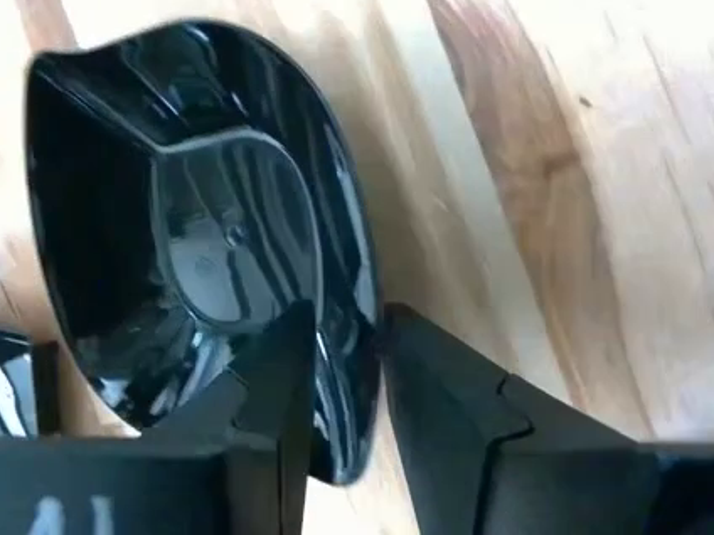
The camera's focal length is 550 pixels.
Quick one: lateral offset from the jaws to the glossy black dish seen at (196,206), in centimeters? 3.7 cm to the left
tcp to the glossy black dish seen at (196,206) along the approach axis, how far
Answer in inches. around 1.2 in
